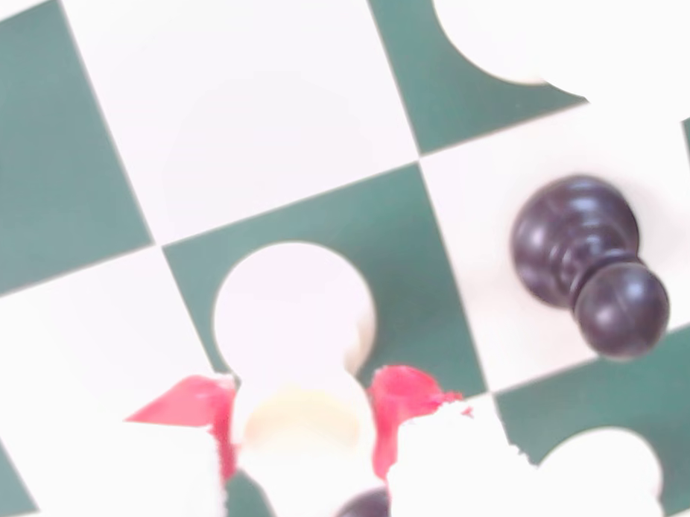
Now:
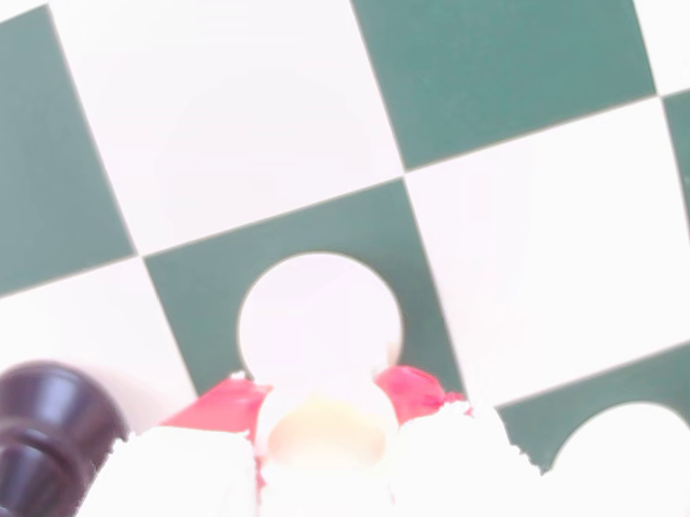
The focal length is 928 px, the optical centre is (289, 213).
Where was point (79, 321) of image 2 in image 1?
out of view
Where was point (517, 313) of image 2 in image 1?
out of view
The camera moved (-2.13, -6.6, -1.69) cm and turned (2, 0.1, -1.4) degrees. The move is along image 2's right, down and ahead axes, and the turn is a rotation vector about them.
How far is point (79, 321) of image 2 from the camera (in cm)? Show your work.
Same point in image 1: out of view, so can't triangulate
Depth by eye: about 12.8 cm
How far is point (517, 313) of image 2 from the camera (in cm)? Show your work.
Same point in image 1: out of view, so can't triangulate
Depth by eye: about 12.5 cm
